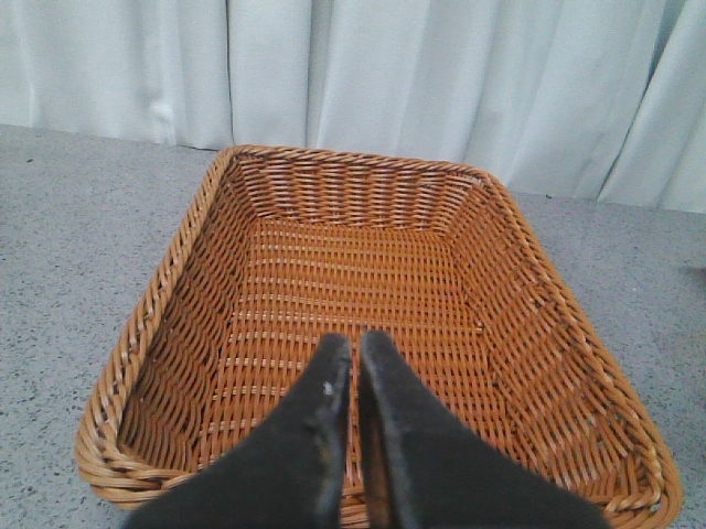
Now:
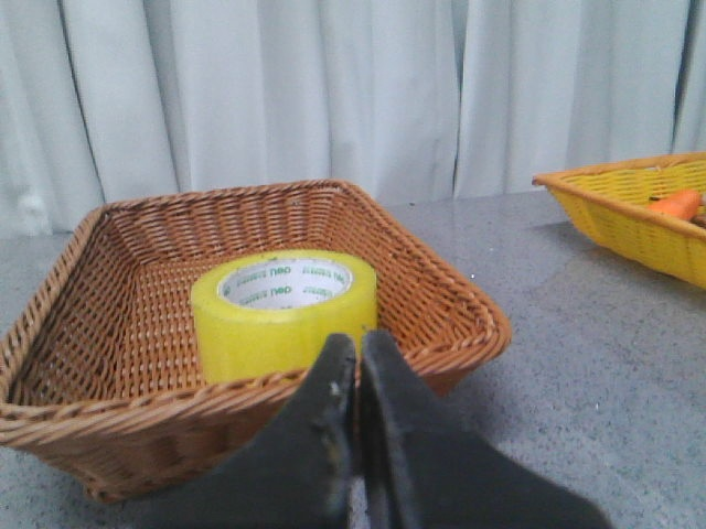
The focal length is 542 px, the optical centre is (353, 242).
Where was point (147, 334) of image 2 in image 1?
[255, 316]
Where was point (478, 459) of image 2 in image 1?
on the gripper
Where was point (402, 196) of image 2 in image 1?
[539, 185]
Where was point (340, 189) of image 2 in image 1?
[481, 182]
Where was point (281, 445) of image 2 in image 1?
on the gripper
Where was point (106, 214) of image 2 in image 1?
[235, 158]
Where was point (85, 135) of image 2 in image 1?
[226, 52]
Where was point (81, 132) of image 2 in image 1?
[222, 49]
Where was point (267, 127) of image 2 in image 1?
[414, 81]
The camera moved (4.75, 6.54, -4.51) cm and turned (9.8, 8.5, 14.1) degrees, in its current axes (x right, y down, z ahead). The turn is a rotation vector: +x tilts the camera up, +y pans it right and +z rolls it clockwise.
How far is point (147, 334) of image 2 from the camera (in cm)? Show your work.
Same point in image 1: (255, 316)
Lens distortion: small
With the camera's turn undone = (255, 316) rotated by (-9.8, -8.5, -14.1) degrees = (198, 452)
Disparity in y = 452 - 334 = 118 px
Pixels from centre = 452 - 242 = 210 px
Depth = (focal length * move down - pixels from centre * move ahead) / disparity = (542 * 6.54 - 210 * (-4.51)) / 118 = (3544.68 - (-947.1)) / 118 = 4491.78 / 118 = 38.1 cm
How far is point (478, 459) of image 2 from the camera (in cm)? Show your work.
Same point in image 1: it moves with the camera, so can't triangulate
Estimated depth ≈ 6.4 cm
